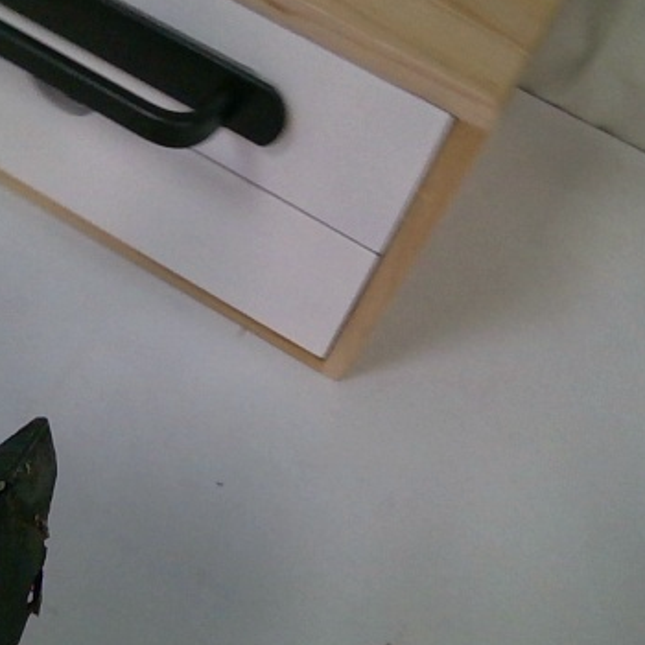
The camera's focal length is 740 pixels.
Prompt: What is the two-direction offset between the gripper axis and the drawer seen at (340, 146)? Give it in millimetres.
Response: 11 mm right / 23 mm down

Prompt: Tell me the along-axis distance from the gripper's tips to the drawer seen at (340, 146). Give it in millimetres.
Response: About 176 mm

